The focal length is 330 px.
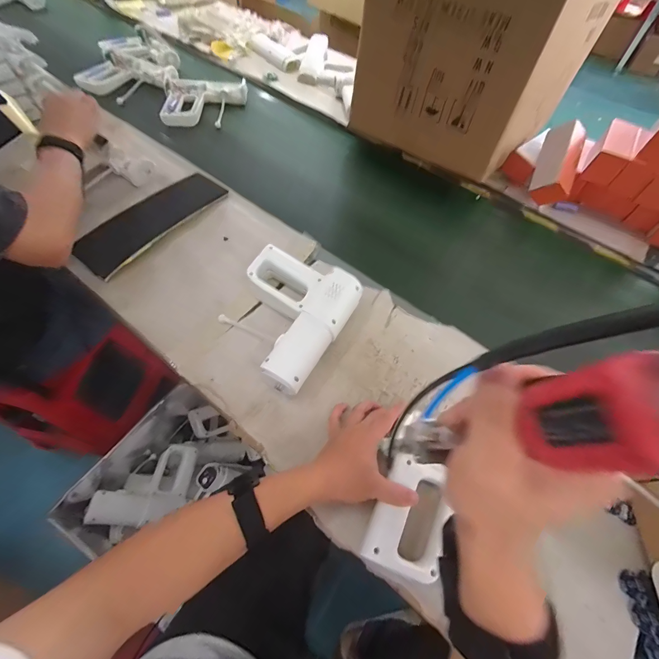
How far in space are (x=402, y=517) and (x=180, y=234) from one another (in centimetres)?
60.7

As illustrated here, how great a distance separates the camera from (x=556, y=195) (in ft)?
2.440

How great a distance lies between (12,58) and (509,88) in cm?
109.3

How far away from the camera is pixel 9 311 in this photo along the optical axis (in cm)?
71.3

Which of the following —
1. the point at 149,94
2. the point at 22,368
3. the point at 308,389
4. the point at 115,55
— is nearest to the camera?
the point at 308,389

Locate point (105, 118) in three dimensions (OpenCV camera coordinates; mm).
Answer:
(-511, -481, 756)

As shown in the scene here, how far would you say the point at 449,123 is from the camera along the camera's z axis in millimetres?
694

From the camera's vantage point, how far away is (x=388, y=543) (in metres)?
0.369

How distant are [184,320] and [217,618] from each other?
0.471 m

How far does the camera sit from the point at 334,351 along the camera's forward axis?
0.536 metres

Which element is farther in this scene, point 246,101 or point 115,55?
point 115,55

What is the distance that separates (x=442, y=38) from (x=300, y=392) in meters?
0.698

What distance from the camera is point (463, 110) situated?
2.185 ft

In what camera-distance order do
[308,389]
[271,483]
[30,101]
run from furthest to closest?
[30,101] → [308,389] → [271,483]

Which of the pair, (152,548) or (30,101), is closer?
(152,548)

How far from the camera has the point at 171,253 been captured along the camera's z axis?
0.623 metres

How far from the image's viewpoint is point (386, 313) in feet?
1.884

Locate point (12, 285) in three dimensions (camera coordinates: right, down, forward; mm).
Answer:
(-647, -89, 676)

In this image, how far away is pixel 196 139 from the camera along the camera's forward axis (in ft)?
3.044

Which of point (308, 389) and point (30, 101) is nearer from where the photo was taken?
point (308, 389)

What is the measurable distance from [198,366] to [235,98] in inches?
31.94

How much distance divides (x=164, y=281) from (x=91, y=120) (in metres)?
0.347

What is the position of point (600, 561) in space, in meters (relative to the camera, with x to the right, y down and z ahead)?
(0.321, 0.275, 0.393)
